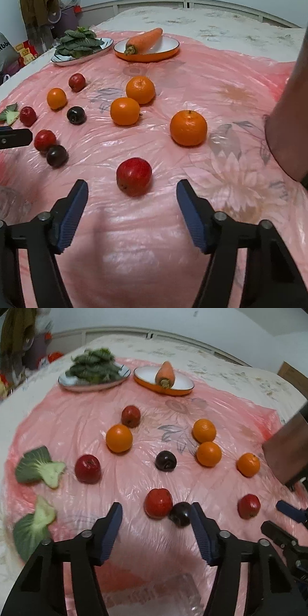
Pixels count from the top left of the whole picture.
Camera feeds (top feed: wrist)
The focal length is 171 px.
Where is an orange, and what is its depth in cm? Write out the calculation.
Pixel: (188, 127)
Edges: (188, 109), (188, 147)
Apparent size = 147 - 109 = 38 px
Actual size ≈ 4.3 cm
Depth = focal length × actual size / apparent size = 171 × 4.3 / 38 = 19.3 cm
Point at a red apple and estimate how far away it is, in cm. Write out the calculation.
Pixel: (134, 176)
Edges: (134, 157), (134, 197)
Apparent size = 197 - 157 = 40 px
Actual size ≈ 3.7 cm
Depth = focal length × actual size / apparent size = 171 × 3.7 / 40 = 15.8 cm
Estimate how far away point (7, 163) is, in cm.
20.9
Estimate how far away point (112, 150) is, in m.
0.20
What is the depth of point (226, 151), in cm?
17.6
